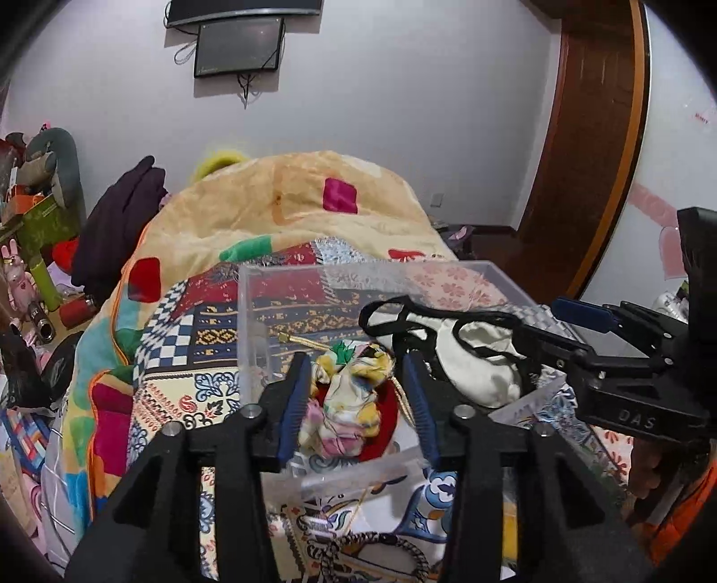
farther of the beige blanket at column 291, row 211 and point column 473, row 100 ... Point column 473, row 100.
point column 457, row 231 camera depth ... 138.8cm.
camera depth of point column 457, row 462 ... 6.2cm.
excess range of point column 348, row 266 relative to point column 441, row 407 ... 14.3cm.
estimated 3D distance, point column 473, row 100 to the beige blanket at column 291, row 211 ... 151.3cm.
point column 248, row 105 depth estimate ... 102.4cm.
